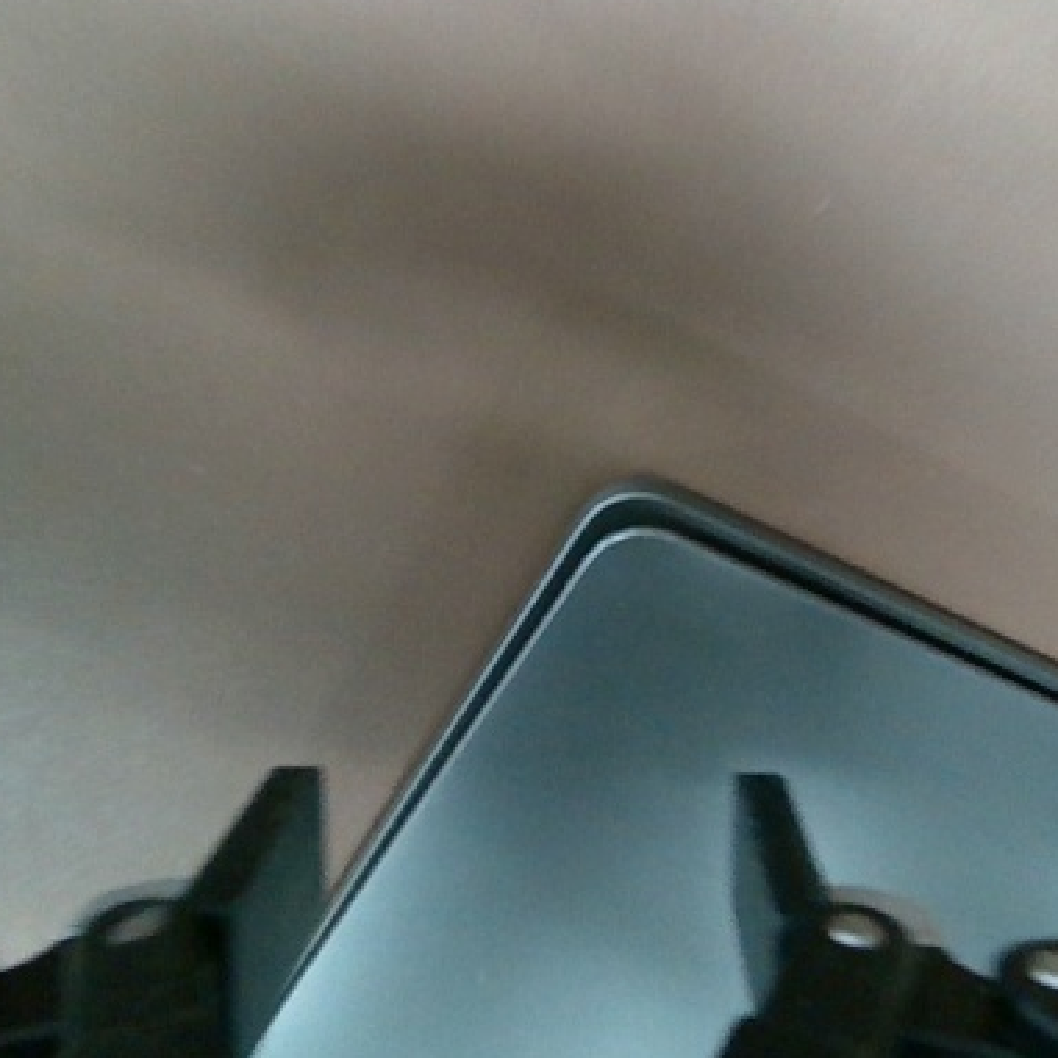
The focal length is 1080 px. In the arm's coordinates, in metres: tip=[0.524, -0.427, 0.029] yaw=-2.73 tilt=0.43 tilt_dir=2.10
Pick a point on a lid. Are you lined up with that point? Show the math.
Lid: at (895, 737)
Where the gripper would land: (525, 692)
Offset right in the picture: about 0.068 m
Offset up in the picture: about -0.017 m
Picture right, in the arm's axes = (cos(yaw), sin(yaw)) = (cos(-2.73), sin(-2.73)) = (-0.916, -0.400)
Picture up, in the arm's axes = (-sin(yaw), cos(yaw)) = (0.400, -0.916)
Move = offset right * picture right + offset up * picture up = 0.068 * (-0.916, -0.400) + (-0.017) * (0.400, -0.916) = (-0.069, -0.012) m
Target = tip + move = (0.524, -0.427) + (-0.069, -0.012) = (0.455, -0.439) m
Length of the move = sqrt((-0.069)^2 + (-0.012)^2) = 0.070 m
Lined up (within 0.02 m)? 0.070 >= 0.02, so no
